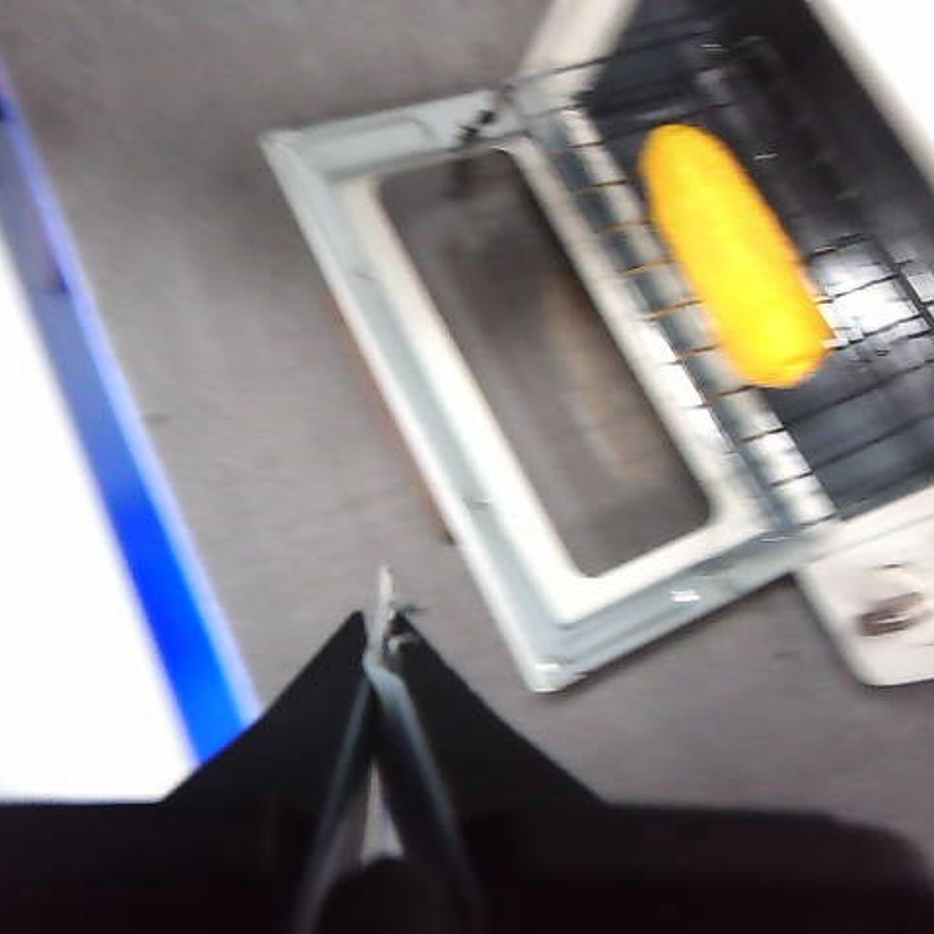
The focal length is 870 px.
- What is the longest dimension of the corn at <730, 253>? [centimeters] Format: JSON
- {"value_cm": 13.8}
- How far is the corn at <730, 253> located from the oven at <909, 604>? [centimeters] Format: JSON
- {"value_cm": 17.0}
